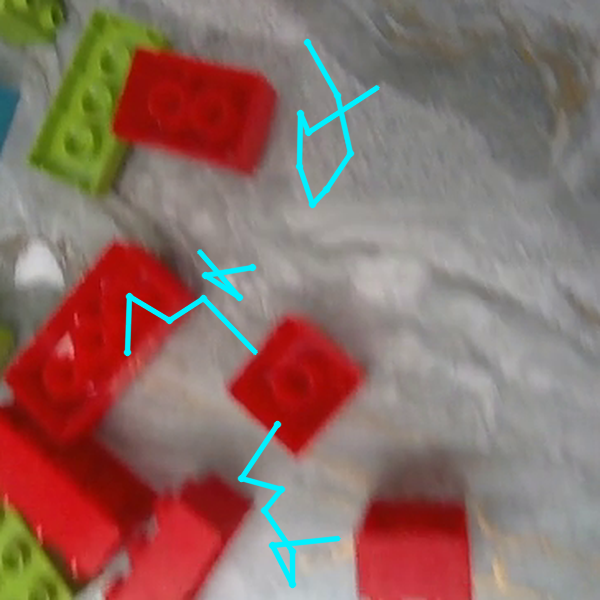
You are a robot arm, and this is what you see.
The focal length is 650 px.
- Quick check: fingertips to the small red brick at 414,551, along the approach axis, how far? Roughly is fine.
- 5cm
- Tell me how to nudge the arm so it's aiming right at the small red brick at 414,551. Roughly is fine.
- right: 3cm, down: 8cm
